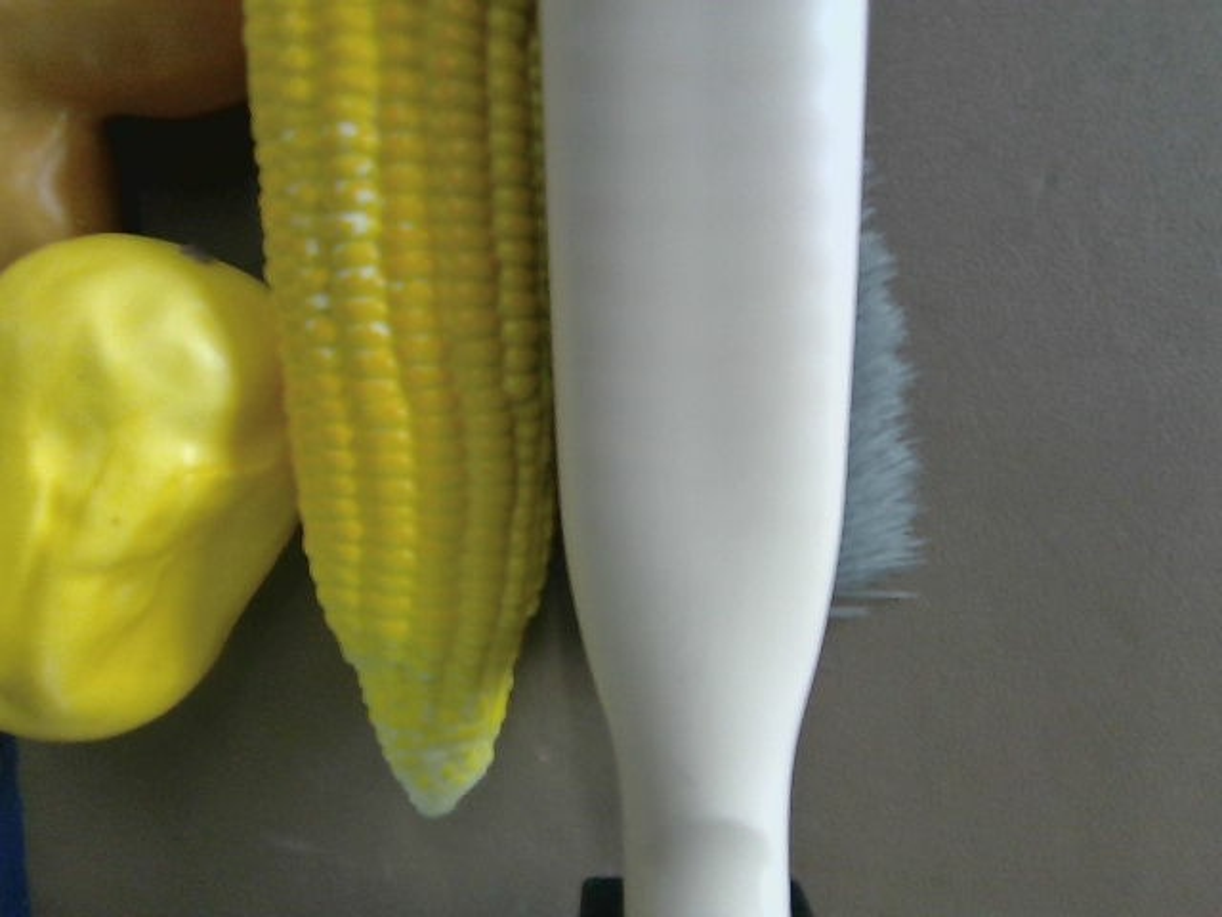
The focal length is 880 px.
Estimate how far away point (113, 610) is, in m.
0.12
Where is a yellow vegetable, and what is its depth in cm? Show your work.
Position in the image: (146, 482)
Opposite edges: (147, 239), (147, 719)
Size in pixels = 719 - 239 = 480 px
Real size ~ 7.1 cm
Distance = focal length * real size / size in pixels = 880 * 7.1 / 480 = 13.0 cm
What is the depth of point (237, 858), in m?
0.20
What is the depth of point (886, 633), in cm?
16.5
